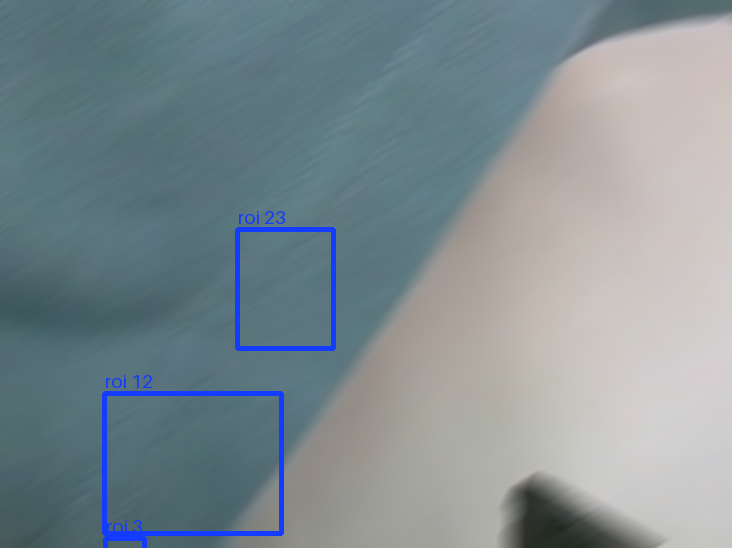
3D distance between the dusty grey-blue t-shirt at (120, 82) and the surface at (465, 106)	46 mm
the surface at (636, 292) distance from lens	273 mm
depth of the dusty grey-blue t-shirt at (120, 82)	115 mm
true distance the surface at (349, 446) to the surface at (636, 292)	81 mm
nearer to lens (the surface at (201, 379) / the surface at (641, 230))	The surface at (201, 379)
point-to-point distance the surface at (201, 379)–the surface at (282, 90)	37 mm
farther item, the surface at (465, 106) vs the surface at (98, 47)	The surface at (465, 106)
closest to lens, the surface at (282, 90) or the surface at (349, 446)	The surface at (282, 90)
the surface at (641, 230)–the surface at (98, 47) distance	197 mm
